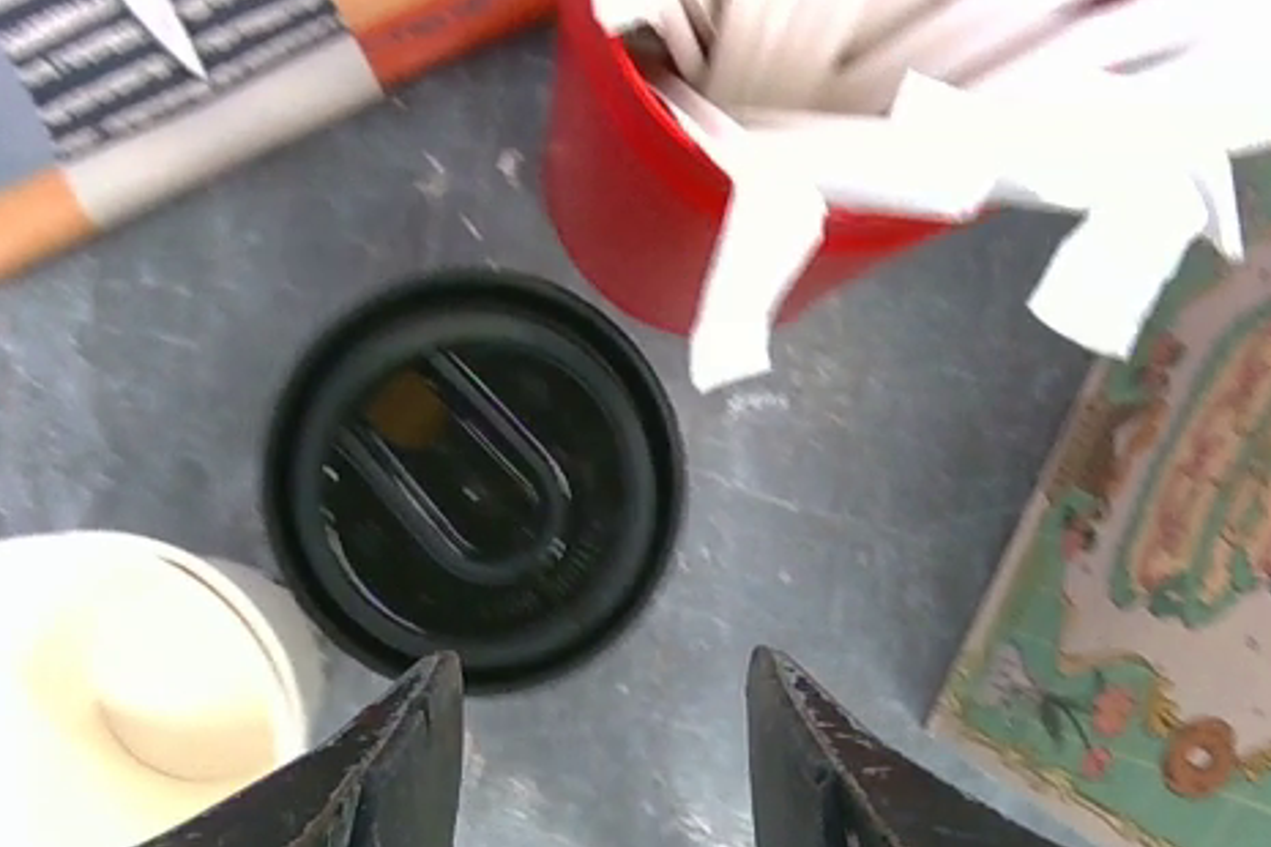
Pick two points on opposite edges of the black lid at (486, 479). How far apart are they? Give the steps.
Actual size ≈ 8.4 cm
Edge pixels: (272, 437), (679, 518)
Apparent size = √((679 - 272)² + (518 - 437)²) = 415 px
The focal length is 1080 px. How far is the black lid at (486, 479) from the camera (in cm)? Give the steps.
Distance from the camera = focal length · actual size / apparent size = 1080 · 8.4 / 415 = 21.9 cm
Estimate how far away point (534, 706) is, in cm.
34.1
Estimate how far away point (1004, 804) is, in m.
0.357
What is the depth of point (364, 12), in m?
0.319
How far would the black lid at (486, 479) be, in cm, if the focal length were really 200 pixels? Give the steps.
Distance from the camera = focal length · actual size / apparent size = 200 · 8.4 / 415 = 4.0 cm
